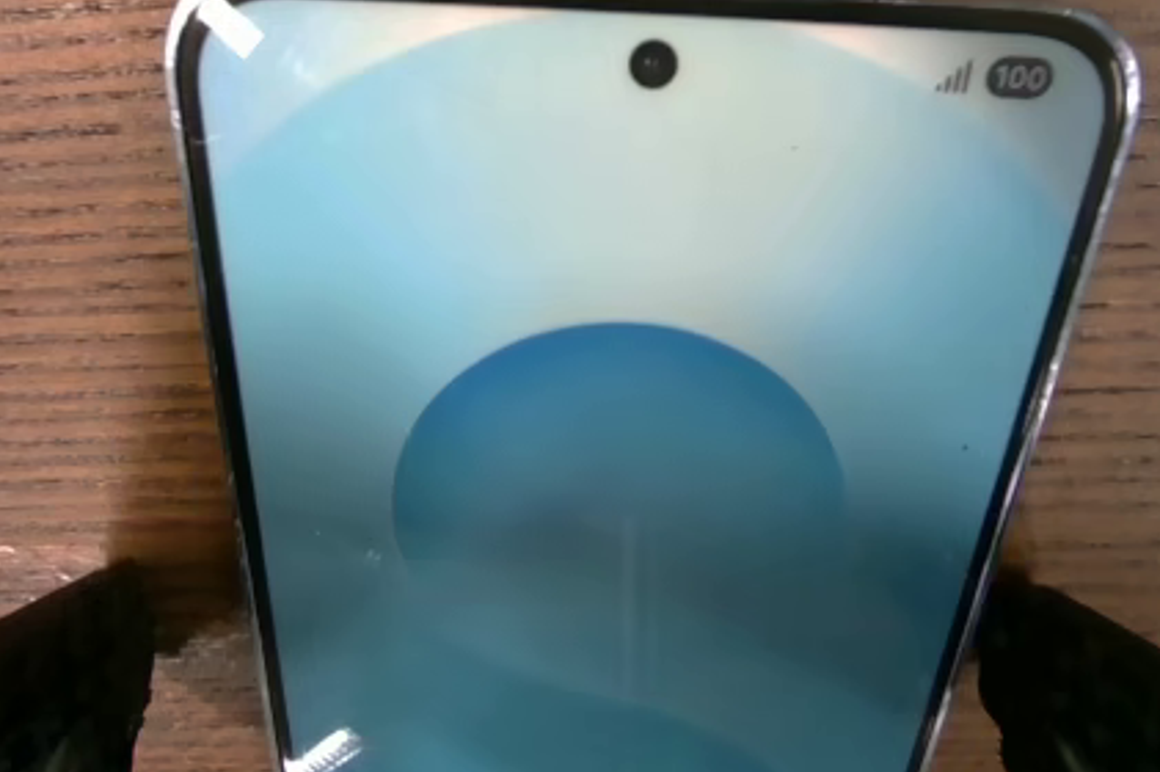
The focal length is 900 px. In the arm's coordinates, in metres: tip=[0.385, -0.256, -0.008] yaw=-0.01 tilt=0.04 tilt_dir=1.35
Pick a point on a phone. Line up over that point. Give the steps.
Phone: pixel (643, 235)
Where the gripper would land: (576, 625)
Offset right in the image ≈ 0.006 m
Offset up in the image ≈ 0.045 m
Image right, in the arm's axes = (cos(yaw), sin(yaw)) = (cos(-0.01), sin(-0.01)) = (1.000, -0.010)
Image up, in the arm's axes = (-sin(yaw), cos(yaw)) = (0.010, 1.000)
Move = offset right × image right + offset up × image up = 0.006 × (1.000, -0.010) + 0.045 × (0.010, 1.000) = (0.006, 0.045) m
New position = tip + move = (0.385, -0.256) + (0.006, 0.045) = (0.391, -0.211) m
Distance to move = √(0.006² + 0.045²) = 0.045 m
Lined up already (within 0.02 m)? 0.045 ≥ 0.02, so no
